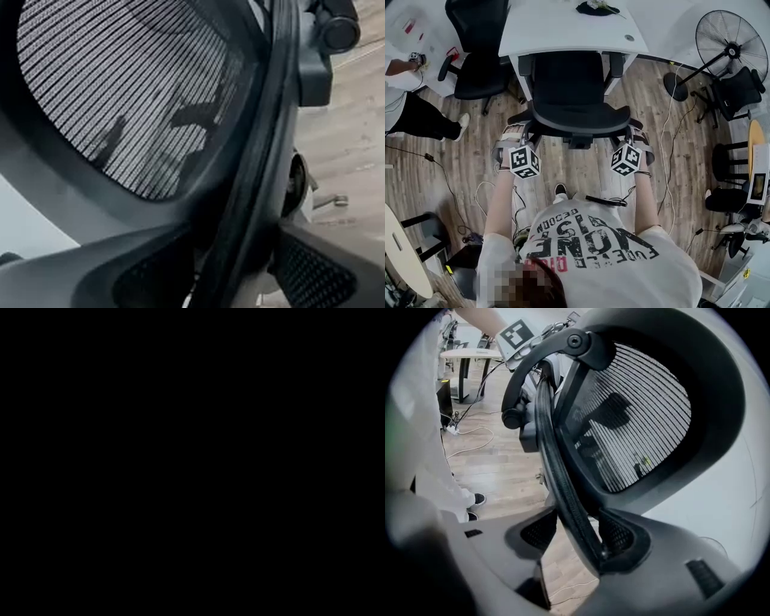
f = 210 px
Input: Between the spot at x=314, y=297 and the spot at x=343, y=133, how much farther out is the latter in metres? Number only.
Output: 0.884
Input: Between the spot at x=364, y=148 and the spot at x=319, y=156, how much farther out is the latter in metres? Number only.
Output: 0.238
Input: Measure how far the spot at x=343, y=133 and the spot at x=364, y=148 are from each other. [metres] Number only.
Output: 0.175
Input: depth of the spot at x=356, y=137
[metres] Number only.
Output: 0.871
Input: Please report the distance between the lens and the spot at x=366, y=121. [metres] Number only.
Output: 0.843
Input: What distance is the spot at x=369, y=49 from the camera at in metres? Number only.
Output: 0.943
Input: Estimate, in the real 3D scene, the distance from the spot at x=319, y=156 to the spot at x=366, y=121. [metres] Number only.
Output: 0.334
